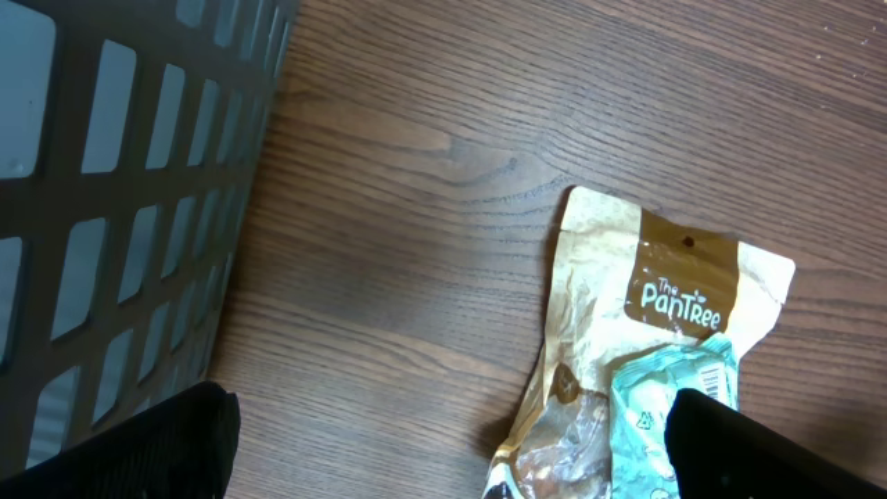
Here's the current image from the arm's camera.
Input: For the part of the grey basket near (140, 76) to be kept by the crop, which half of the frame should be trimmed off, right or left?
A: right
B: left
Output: A
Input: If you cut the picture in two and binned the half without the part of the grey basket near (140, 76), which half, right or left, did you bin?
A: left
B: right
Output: B
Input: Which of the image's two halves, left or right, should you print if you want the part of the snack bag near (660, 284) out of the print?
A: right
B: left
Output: B
